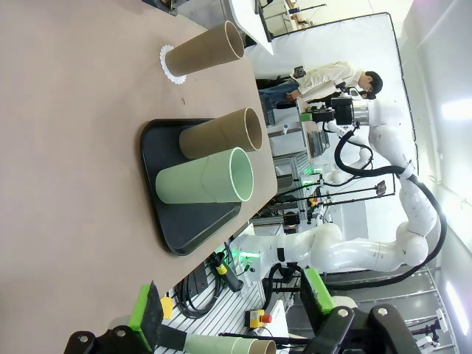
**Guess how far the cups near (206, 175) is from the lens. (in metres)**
0.40 metres

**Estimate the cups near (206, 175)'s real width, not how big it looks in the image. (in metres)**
0.07 metres

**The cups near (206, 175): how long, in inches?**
7 inches

